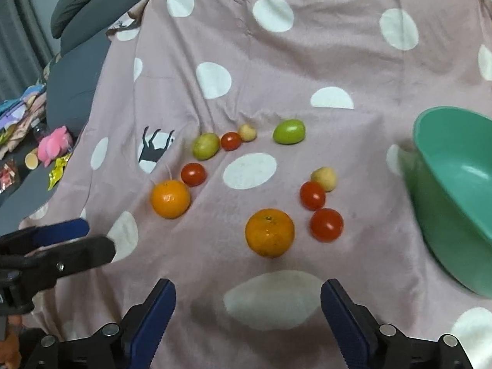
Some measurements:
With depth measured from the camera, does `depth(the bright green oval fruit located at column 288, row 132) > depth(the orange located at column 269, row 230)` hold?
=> Yes
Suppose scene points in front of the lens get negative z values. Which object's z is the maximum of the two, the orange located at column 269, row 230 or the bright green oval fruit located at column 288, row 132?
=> The orange
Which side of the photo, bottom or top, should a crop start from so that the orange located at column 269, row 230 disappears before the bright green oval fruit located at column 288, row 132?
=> Bottom
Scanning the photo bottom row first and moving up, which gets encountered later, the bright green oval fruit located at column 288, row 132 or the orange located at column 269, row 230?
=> The bright green oval fruit
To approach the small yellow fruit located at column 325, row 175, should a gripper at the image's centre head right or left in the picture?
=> Right
